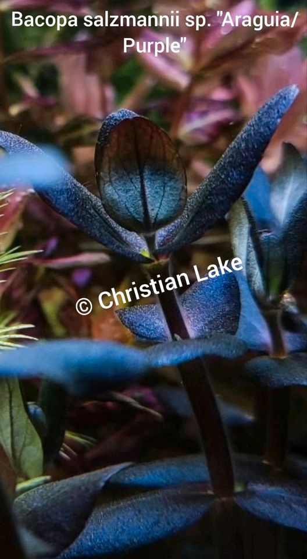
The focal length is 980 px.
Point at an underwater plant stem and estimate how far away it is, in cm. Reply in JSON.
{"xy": [200, 396], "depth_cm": 9.7}
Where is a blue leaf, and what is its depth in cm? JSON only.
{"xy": [229, 174], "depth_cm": 8.8}
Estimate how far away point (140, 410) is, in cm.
11.3
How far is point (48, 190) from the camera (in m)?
0.090
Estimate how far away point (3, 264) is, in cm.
11.1
